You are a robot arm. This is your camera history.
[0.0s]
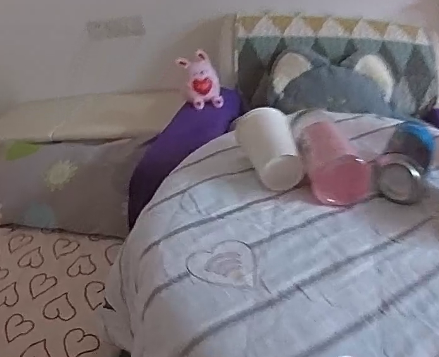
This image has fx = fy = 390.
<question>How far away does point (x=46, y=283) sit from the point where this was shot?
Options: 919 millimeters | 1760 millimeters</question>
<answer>919 millimeters</answer>
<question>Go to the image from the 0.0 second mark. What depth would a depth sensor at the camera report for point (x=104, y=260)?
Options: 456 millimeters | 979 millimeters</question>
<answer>979 millimeters</answer>
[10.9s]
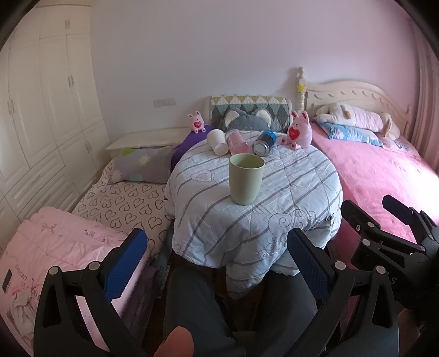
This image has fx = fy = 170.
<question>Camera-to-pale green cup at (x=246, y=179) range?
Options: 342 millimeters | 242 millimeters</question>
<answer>342 millimeters</answer>
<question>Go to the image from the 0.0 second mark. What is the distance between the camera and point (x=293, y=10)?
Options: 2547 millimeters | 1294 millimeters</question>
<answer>1294 millimeters</answer>
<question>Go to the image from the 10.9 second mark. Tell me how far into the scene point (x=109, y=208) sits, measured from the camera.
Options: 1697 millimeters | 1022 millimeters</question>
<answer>1022 millimeters</answer>
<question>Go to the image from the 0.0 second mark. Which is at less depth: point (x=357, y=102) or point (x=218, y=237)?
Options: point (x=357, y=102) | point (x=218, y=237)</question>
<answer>point (x=218, y=237)</answer>
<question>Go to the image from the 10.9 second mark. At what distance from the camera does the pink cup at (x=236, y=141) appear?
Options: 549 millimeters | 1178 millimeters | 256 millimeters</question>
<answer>549 millimeters</answer>
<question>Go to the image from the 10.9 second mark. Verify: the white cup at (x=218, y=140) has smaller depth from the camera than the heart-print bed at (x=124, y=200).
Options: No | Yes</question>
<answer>Yes</answer>
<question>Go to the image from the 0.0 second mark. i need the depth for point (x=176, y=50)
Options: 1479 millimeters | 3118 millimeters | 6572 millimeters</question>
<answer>1479 millimeters</answer>
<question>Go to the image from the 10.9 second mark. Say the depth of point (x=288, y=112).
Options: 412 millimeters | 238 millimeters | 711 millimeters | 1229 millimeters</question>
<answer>1229 millimeters</answer>
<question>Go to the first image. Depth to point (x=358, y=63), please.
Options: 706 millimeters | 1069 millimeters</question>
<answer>1069 millimeters</answer>
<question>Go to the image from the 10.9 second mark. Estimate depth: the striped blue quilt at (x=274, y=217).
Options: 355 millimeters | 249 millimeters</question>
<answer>355 millimeters</answer>
